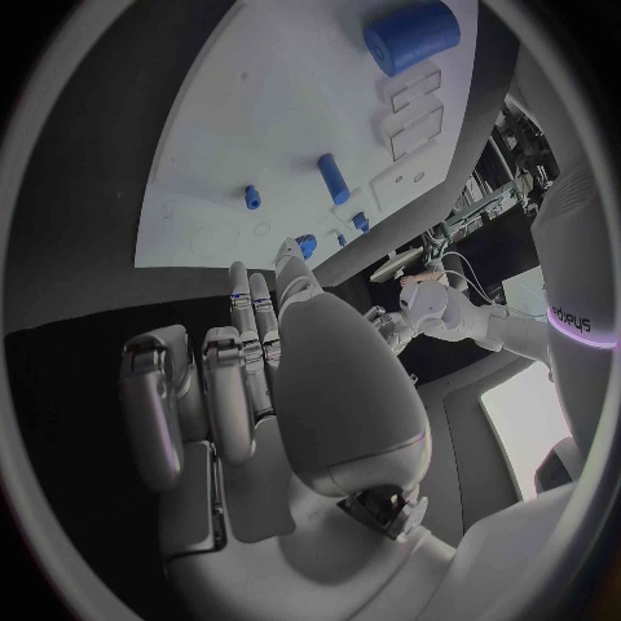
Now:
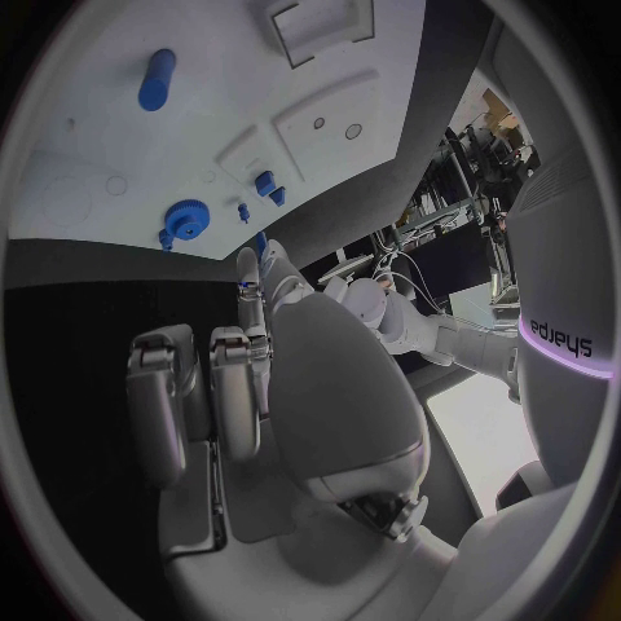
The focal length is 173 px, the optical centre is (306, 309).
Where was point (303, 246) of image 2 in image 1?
[368, 253]
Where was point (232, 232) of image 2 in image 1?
[324, 252]
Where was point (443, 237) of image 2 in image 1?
[490, 223]
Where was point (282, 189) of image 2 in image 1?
[367, 220]
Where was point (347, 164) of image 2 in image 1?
[411, 195]
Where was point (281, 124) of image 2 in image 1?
[375, 185]
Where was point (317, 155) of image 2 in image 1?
[393, 196]
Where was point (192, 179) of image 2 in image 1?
[312, 222]
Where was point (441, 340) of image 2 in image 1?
[492, 328]
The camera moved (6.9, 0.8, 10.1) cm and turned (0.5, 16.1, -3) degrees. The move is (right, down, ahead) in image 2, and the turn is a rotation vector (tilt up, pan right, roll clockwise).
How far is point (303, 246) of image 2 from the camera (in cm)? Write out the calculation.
Same point in image 1: (368, 253)
Lens distortion: too large to triangulate
Estimated depth ≈ 52.1 cm
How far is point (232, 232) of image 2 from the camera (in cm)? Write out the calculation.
Same point in image 1: (324, 252)
Lens distortion: too large to triangulate
Estimated depth ≈ 27.9 cm
